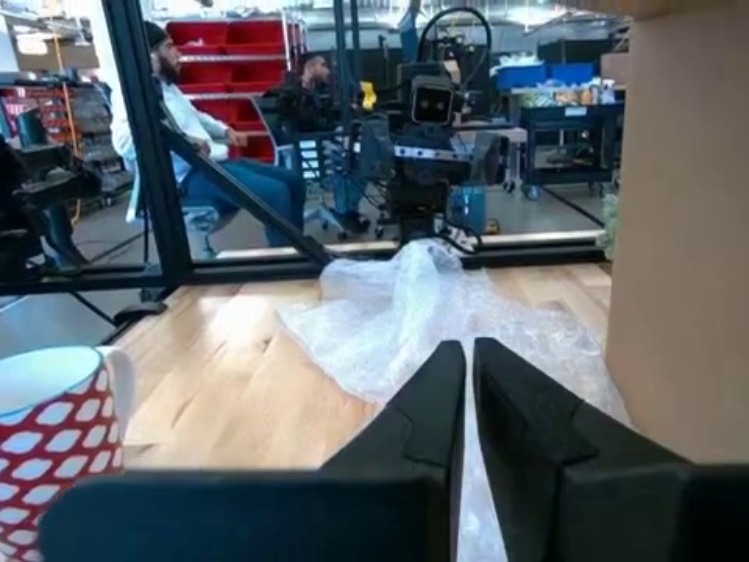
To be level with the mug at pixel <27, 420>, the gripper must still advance 120 millimetres.
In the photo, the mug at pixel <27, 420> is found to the left of the gripper.
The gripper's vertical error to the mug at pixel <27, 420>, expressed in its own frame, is 101 millimetres down.
